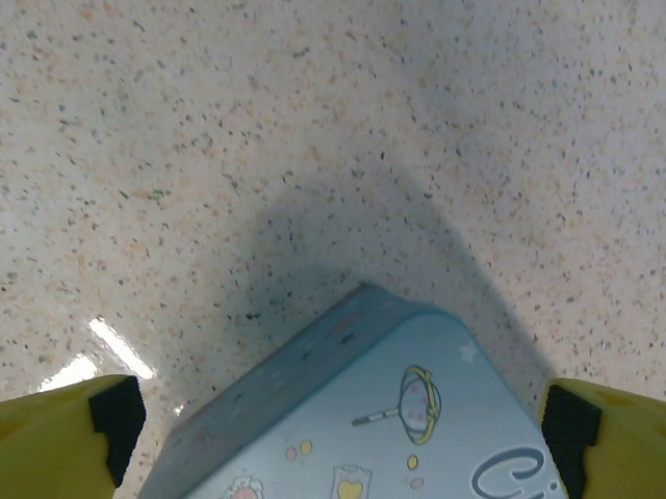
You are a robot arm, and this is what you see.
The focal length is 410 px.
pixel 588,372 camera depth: 0.21 m
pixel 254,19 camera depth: 0.18 m
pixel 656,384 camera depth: 0.21 m
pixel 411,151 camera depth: 0.19 m
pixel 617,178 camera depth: 0.21 m
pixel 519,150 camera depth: 0.20 m
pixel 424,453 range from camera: 0.11 m
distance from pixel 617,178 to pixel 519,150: 0.06 m
